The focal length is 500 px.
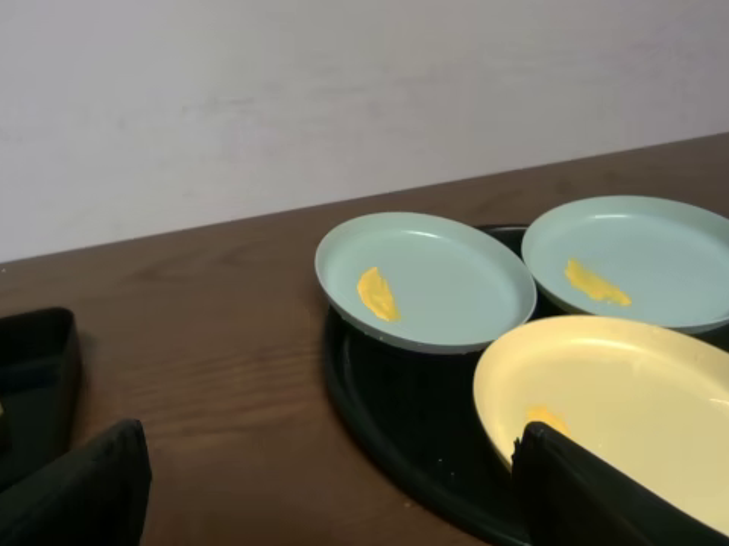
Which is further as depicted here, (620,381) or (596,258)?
(596,258)

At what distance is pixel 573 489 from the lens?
7.6 centimetres

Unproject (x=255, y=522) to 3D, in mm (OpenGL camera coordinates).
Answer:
(-59, -135, -261)

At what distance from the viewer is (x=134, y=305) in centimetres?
44.7

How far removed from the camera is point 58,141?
1.599ft

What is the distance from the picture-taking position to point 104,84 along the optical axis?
1.571 feet

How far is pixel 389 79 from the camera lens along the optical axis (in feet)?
1.95

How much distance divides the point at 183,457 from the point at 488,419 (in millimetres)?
188

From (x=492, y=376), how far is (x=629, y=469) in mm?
91

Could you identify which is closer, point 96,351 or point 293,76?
point 96,351

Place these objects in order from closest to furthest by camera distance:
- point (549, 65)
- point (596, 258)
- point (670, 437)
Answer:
point (670, 437) < point (596, 258) < point (549, 65)

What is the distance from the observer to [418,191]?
67.3 cm

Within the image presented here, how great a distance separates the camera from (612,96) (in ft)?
2.43

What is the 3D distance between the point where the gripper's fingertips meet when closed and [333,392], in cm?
24.8

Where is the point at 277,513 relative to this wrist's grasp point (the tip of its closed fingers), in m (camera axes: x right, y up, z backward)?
(-0.041, -0.098, -0.171)

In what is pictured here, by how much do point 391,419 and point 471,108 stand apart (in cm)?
47.7

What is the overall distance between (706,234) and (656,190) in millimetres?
235

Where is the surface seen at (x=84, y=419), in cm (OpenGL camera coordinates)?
(-19.2, -10.1, -32.3)

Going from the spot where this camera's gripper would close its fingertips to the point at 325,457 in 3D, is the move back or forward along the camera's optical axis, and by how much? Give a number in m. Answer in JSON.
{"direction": "forward", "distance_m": 0.203}

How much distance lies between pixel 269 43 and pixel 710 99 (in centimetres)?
72.0

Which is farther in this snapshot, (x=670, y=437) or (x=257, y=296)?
(x=257, y=296)

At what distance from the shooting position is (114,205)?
539 mm

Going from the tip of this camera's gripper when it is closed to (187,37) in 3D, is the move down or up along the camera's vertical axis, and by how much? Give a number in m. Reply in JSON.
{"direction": "up", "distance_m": 0.274}

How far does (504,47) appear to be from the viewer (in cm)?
63.4

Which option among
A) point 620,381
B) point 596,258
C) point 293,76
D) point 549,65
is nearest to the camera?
point 620,381

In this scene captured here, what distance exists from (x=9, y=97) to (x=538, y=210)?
23.06 inches

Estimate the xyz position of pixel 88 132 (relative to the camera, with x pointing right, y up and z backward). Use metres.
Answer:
(-0.287, 0.146, -0.492)
